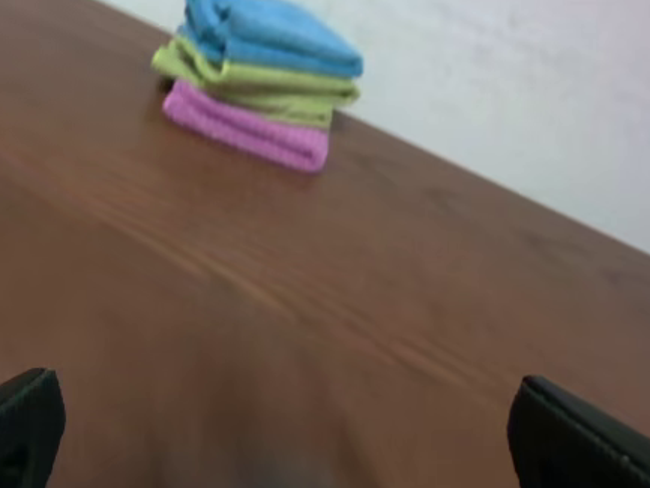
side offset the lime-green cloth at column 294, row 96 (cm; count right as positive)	1
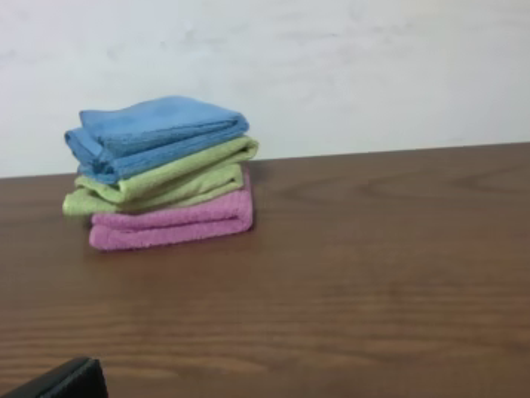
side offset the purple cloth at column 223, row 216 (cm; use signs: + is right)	-10
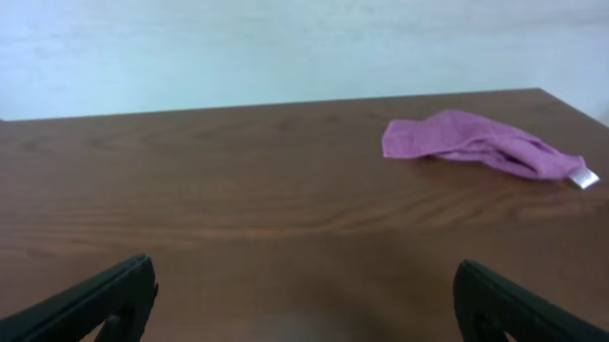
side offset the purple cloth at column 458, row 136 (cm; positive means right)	22
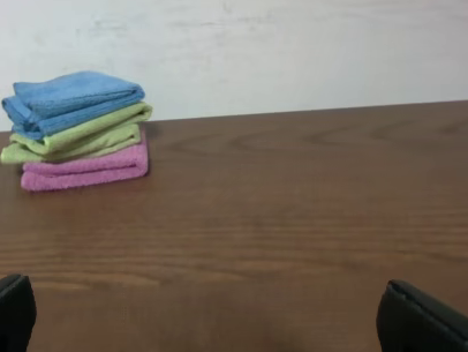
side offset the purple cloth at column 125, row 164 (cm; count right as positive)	-10
